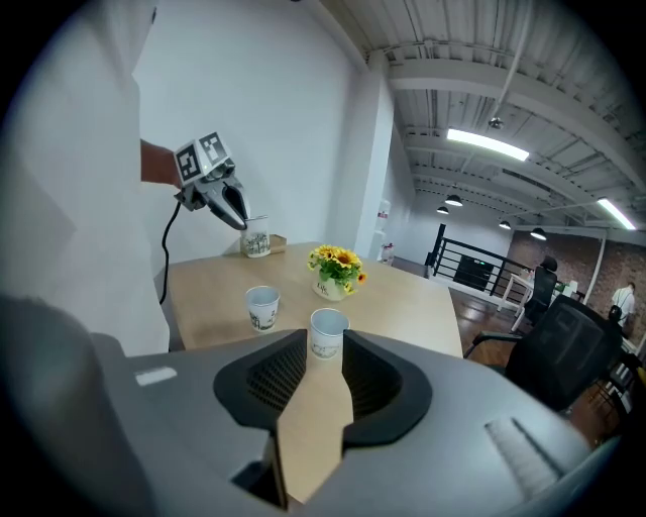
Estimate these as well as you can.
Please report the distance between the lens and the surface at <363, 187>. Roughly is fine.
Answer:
50 in.
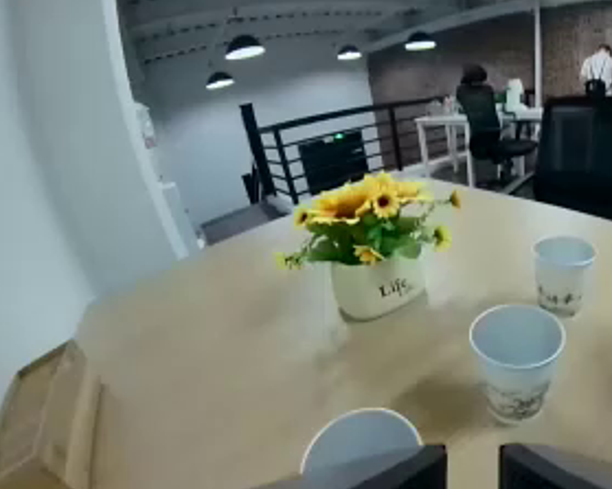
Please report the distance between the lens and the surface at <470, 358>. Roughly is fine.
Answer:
12 in.
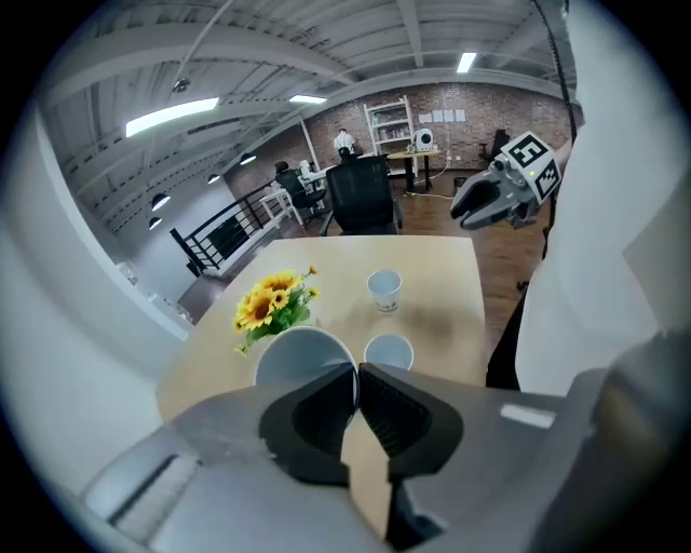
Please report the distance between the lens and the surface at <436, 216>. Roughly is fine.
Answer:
78 in.
